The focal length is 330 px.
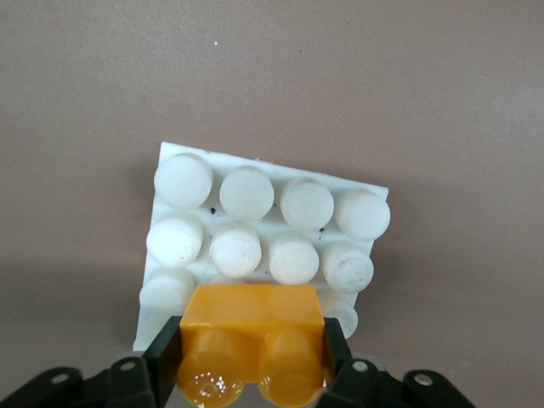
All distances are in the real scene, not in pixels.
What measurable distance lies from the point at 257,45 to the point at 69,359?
21.7 cm

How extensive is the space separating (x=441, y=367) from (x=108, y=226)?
241 mm

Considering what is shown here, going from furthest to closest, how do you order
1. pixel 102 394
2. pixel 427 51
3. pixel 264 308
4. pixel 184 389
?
pixel 427 51 → pixel 264 308 → pixel 184 389 → pixel 102 394

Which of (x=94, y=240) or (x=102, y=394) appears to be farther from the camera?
(x=94, y=240)

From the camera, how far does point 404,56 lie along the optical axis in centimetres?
17.5

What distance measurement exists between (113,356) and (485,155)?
0.26 meters

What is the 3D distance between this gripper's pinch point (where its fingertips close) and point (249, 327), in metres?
0.03

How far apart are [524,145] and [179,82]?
0.659ft

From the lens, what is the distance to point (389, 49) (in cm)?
17.3

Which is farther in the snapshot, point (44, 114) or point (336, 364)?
point (44, 114)

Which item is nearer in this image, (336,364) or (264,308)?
(336,364)

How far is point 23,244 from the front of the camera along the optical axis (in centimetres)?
18.3

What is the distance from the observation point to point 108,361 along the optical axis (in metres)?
0.21

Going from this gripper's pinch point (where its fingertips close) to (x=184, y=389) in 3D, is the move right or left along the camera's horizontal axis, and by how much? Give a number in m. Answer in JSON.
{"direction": "left", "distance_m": 0.025}

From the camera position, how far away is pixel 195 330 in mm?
138

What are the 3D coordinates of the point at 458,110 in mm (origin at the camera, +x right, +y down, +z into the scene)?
(104, -55, 185)

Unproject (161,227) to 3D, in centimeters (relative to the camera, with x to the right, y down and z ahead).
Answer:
(-5.5, 1.0, 16.0)

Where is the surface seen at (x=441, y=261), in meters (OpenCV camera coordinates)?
(0.107, 0.034, 0.210)

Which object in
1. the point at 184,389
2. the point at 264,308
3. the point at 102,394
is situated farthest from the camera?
the point at 264,308

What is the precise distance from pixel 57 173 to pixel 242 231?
0.10 metres

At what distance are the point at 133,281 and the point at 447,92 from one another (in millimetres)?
210

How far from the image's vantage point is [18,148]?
169mm

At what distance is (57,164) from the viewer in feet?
0.57

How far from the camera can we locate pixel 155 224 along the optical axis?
16.4 centimetres

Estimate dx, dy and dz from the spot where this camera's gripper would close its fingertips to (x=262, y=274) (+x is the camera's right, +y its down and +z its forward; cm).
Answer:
(0.3, -2.5, 1.9)

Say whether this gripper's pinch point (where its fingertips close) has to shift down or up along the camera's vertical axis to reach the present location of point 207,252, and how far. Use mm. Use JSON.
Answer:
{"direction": "up", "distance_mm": 38}

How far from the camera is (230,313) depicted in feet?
0.48
